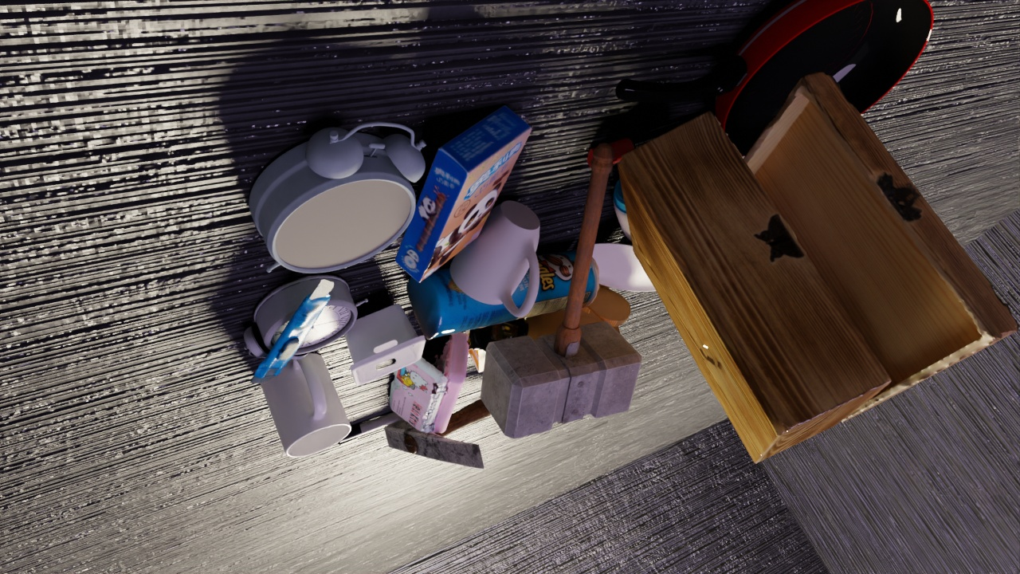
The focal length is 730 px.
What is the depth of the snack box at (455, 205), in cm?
62.2
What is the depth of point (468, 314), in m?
0.788
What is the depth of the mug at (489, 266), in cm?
72.2
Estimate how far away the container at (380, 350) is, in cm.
79.4
